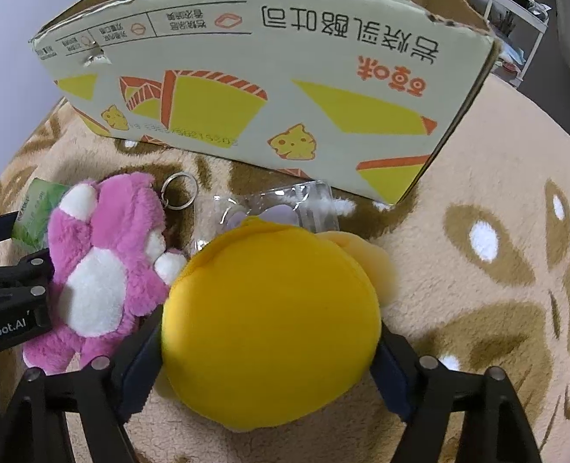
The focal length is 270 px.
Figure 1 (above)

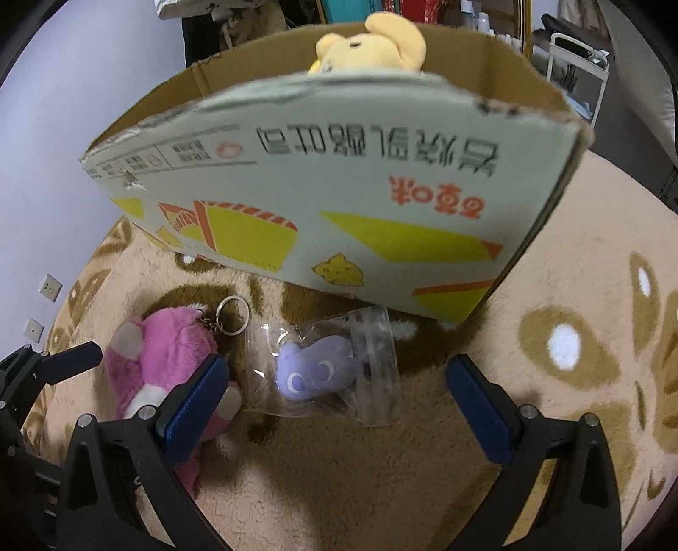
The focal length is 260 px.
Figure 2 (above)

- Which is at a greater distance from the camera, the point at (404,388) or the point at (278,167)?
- The point at (404,388)
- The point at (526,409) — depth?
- Around 60 mm
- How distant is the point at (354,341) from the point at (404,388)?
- Around 34 mm
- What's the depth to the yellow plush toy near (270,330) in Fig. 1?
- Around 84 mm
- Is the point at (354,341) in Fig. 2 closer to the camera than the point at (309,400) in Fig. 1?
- No
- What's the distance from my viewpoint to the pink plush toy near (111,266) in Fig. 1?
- Around 103 mm
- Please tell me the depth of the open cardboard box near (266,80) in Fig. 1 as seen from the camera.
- Around 93 mm
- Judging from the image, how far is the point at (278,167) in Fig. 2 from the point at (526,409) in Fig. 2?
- Around 107 mm
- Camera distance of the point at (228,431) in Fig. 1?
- Around 103 mm
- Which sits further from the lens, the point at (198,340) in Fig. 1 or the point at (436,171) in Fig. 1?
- The point at (436,171) in Fig. 1
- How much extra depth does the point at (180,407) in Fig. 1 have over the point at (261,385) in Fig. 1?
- Around 28 mm
